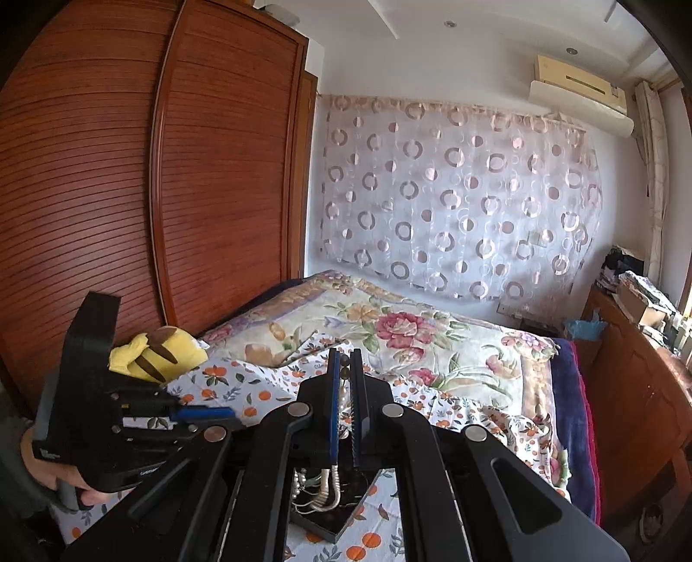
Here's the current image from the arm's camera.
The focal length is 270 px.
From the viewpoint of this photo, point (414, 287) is 210 centimeters away.
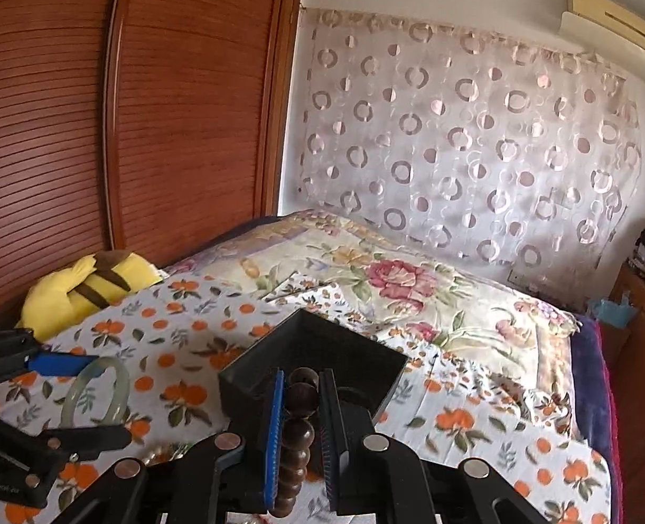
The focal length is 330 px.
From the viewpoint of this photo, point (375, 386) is 30 centimeters away.
